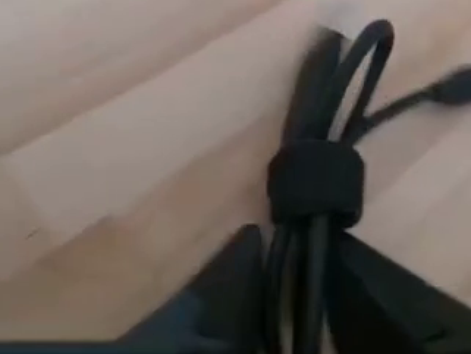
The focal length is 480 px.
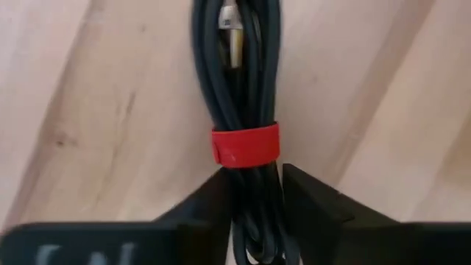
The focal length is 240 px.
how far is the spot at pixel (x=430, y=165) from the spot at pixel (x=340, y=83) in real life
It's about 6.4 cm.

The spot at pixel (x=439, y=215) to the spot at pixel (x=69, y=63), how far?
Around 18.9 cm, point to point.

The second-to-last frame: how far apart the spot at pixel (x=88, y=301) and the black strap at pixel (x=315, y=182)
Estimated: 4.2 cm.

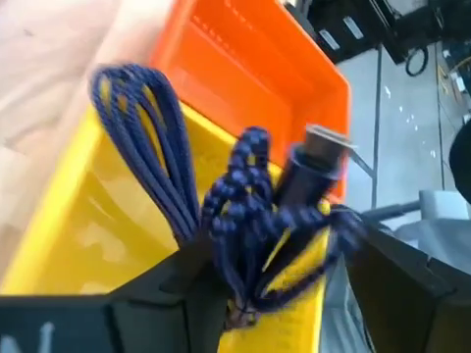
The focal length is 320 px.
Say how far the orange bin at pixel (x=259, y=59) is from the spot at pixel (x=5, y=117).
roughly 17.0 cm

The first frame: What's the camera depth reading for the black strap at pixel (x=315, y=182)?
8.1 cm.

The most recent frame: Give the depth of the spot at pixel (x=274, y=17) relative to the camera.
It's roughly 21.9 cm from the lens.

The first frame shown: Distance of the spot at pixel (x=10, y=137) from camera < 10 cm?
Yes

